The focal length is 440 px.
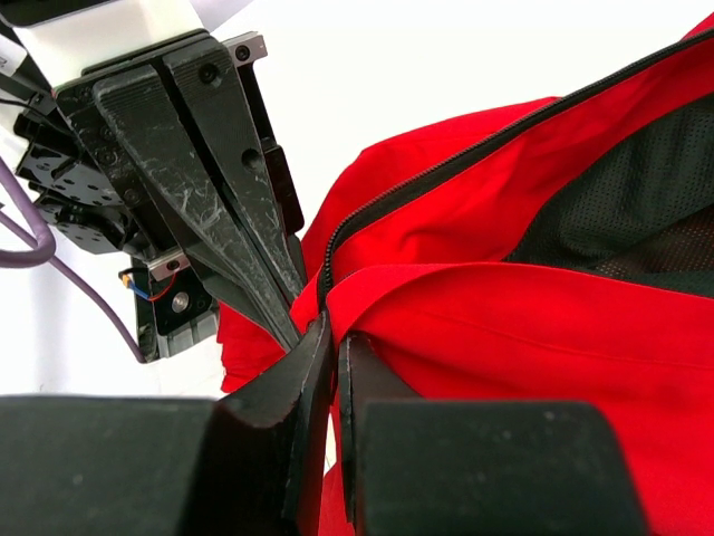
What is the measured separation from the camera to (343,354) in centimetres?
10.9

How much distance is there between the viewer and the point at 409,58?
0.412 metres

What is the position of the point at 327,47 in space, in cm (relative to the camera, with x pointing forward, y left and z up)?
(46.6, 3.2, 24.4)

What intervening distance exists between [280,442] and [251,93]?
179 millimetres

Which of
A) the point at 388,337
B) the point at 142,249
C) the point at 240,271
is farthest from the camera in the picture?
the point at 142,249

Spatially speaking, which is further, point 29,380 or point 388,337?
point 29,380

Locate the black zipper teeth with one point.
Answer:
(446, 168)

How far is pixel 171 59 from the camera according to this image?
0.152m

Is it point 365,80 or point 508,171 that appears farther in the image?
point 365,80

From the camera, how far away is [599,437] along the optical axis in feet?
0.112

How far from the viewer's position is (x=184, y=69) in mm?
151

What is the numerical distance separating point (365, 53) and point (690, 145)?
31.1cm

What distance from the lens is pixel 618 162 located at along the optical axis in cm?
23.9

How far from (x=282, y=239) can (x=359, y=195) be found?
0.413ft

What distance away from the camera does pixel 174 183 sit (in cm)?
15.9

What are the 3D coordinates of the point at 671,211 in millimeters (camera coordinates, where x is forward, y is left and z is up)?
(236, -171, 34)

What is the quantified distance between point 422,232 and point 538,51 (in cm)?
25.2

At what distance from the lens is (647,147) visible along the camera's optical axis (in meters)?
0.235
